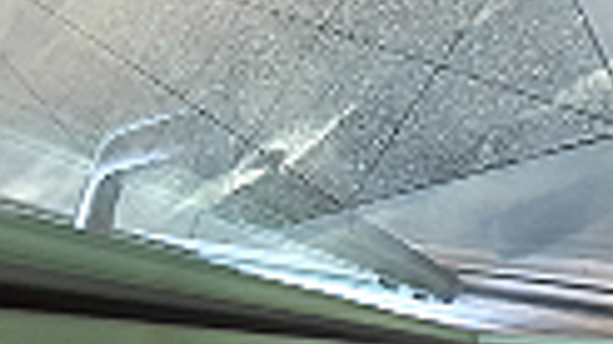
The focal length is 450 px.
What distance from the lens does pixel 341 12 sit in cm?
132.3

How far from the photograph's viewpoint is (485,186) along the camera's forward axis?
3.752 feet

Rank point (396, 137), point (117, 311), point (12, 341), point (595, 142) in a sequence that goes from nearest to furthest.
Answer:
point (12, 341) < point (117, 311) < point (595, 142) < point (396, 137)

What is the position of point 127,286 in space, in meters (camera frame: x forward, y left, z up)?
(0.201, 0.080, -0.051)

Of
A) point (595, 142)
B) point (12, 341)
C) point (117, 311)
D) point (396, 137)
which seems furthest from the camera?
point (396, 137)

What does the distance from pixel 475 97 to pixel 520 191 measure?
257mm

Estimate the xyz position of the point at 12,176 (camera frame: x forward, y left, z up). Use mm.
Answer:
(315, 207, -3)

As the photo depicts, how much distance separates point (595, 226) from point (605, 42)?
1.343 feet

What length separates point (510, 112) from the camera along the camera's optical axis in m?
1.093

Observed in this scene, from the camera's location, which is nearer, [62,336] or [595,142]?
[62,336]

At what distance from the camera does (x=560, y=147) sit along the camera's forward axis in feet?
3.375

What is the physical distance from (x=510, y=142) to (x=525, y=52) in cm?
21.4

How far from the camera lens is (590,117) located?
994 millimetres

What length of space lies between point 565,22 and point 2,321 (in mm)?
1175

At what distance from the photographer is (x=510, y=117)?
109.3 cm

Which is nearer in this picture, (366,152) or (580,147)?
(580,147)

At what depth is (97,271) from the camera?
192 mm

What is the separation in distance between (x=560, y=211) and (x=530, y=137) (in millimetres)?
187

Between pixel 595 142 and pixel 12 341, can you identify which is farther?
pixel 595 142

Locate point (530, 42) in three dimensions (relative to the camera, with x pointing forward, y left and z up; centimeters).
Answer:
(106.1, -52.7, 30.6)

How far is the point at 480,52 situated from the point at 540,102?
0.624ft

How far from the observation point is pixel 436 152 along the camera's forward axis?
3.927ft

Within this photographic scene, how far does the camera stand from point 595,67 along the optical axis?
988mm
